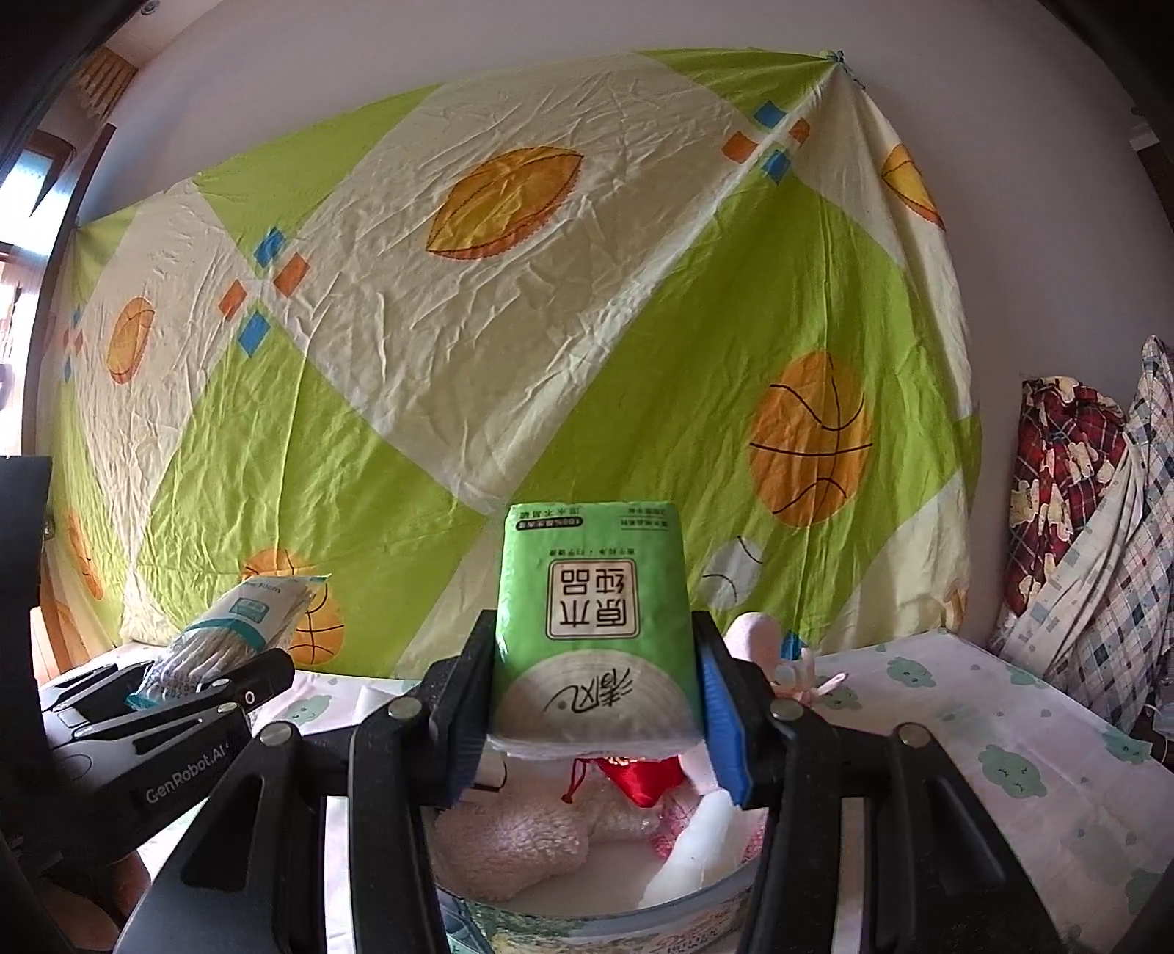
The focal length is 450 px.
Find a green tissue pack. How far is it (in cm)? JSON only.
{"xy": [596, 664], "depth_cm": 9.7}
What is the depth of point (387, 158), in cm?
32.9
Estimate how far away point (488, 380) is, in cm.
36.8
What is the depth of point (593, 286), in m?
0.360
